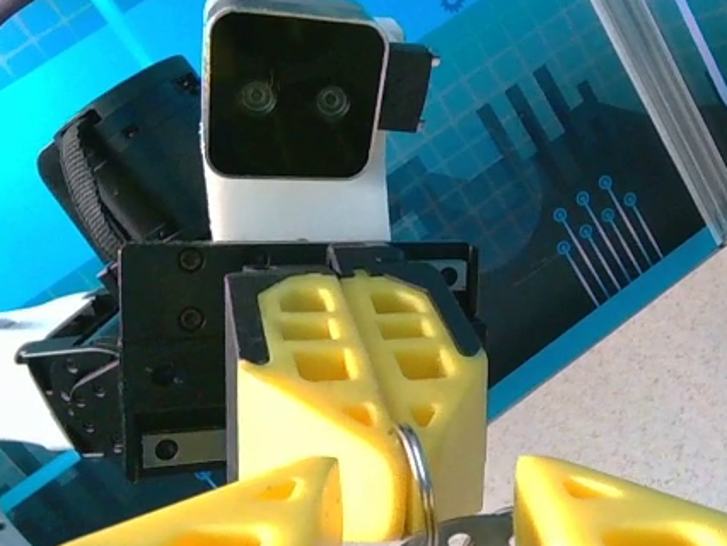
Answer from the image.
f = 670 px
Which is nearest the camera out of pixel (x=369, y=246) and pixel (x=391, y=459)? pixel (x=391, y=459)
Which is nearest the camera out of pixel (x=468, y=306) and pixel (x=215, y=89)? pixel (x=215, y=89)
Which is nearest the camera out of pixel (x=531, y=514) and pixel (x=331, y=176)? pixel (x=531, y=514)
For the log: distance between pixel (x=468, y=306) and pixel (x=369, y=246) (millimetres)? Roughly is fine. 43
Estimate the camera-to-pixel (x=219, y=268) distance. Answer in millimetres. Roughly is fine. 174
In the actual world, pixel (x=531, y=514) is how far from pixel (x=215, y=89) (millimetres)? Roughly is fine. 123
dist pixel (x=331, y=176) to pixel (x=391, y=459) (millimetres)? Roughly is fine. 90
